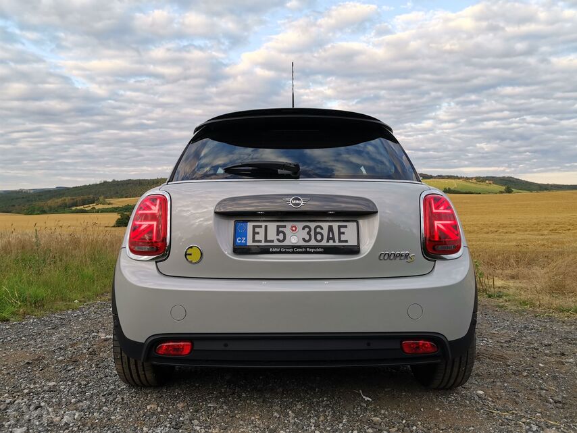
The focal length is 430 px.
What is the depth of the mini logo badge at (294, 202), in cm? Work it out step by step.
Endpoints: (282, 200), (309, 200)
True size ≈ 10.9 cm
Size in pixels = 309 - 282 = 27 px
Depth = focal length * true size / size in pixels = 430 * 10.9 / 27 = 173.6 cm
